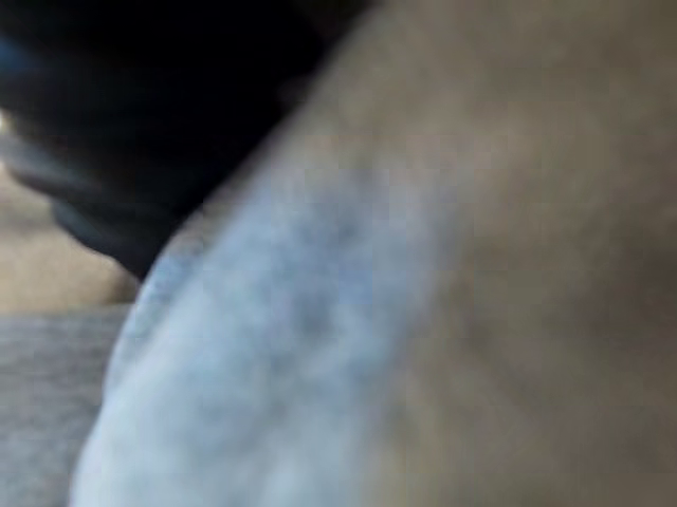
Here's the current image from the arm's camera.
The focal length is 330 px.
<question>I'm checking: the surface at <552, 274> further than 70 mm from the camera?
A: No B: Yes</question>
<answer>A</answer>
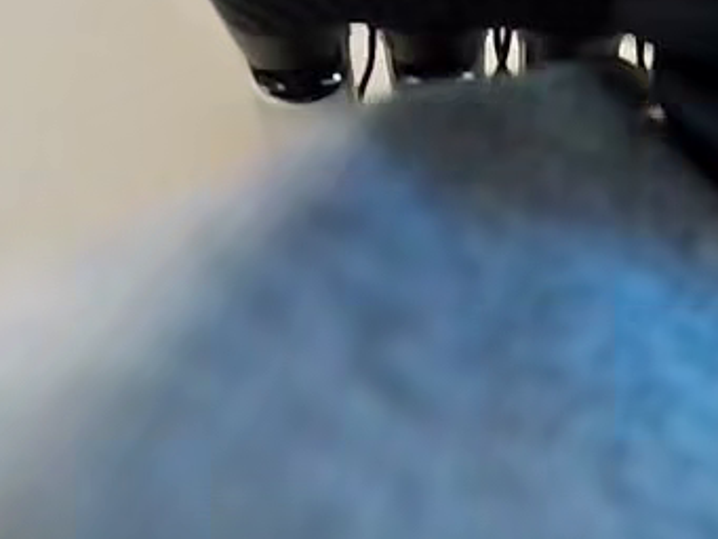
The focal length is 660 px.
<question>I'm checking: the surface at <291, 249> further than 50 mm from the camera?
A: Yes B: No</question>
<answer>A</answer>
